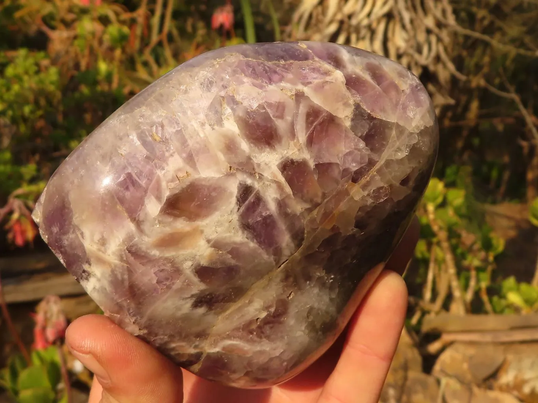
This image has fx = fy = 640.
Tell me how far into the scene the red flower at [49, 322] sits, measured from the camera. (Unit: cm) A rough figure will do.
The red flower at [49, 322] sits about 54 centimetres away.

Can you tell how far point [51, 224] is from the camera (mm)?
It's 407 millimetres away.

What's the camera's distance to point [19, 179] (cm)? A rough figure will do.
About 68 centimetres from the camera.

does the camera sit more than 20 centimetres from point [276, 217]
Yes

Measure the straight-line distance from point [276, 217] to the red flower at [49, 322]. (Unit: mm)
About 249 millimetres apart.

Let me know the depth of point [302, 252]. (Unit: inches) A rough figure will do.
Maybe 16 inches.

